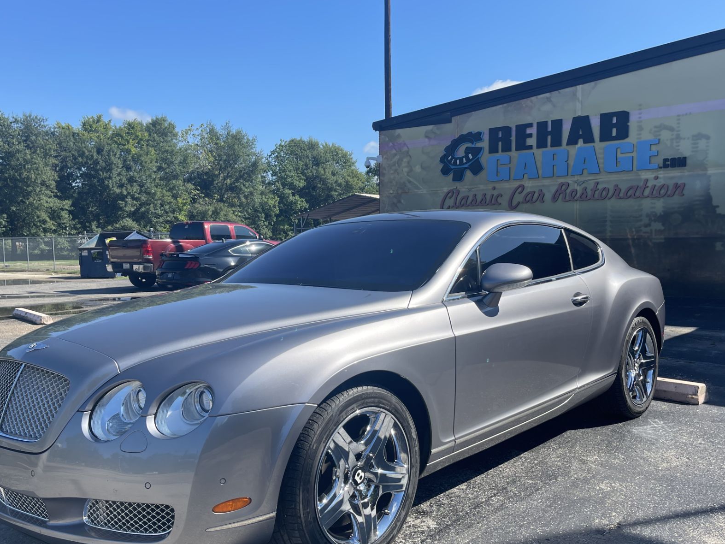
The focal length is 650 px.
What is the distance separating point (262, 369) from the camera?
2.39m

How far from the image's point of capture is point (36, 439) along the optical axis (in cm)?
242

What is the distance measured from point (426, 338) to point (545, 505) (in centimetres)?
115

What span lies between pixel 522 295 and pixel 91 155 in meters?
59.1

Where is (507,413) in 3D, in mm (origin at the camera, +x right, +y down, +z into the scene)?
(779, 760, 3433)

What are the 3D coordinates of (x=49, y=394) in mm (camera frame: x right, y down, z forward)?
(-1203, 473, 2500)

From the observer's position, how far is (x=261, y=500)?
2.33 m

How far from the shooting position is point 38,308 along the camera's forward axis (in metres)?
11.9

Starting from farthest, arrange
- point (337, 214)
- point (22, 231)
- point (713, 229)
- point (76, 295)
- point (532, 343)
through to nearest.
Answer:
1. point (22, 231)
2. point (337, 214)
3. point (76, 295)
4. point (713, 229)
5. point (532, 343)

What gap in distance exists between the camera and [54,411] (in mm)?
2428

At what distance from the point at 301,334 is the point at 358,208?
27523 millimetres

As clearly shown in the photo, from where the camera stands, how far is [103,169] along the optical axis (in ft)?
186

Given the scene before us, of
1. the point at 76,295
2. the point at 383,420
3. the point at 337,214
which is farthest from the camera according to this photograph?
the point at 337,214

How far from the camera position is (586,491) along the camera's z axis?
3457 mm

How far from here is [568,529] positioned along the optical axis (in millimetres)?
3001

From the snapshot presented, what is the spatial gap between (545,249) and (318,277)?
1.56 meters

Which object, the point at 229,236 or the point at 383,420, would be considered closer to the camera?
the point at 383,420

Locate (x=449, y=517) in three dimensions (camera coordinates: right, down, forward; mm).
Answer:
(429, 1208, 3138)

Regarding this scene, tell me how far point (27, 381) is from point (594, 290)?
3353 mm

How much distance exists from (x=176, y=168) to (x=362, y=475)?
221 ft

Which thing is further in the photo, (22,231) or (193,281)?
(22,231)

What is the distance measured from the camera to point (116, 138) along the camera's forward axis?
2813 inches
